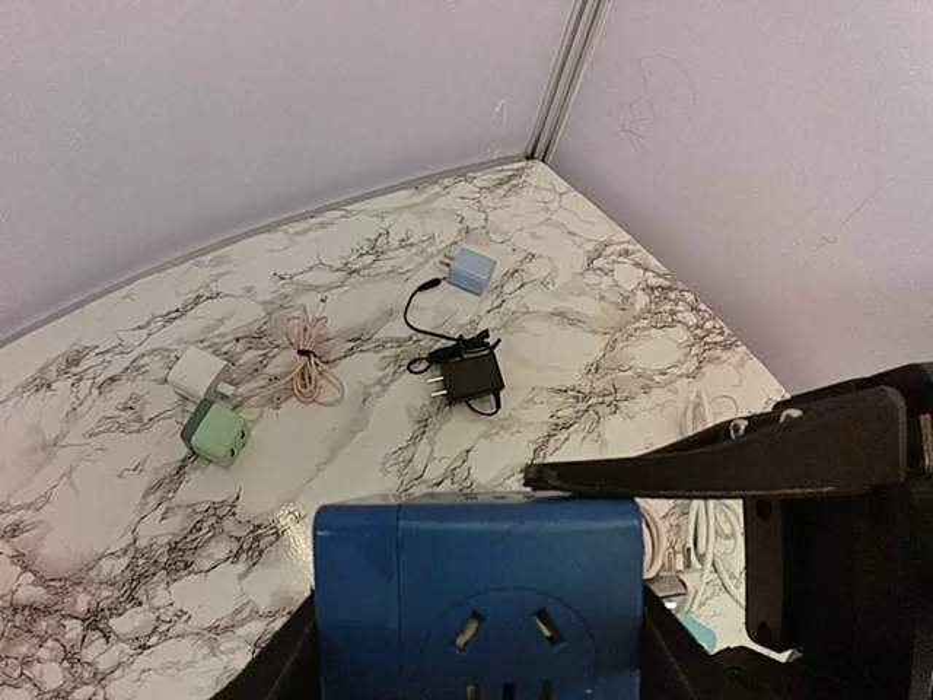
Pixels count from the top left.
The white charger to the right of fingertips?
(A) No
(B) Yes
(A)

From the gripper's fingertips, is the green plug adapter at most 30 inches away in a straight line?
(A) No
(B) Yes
(B)

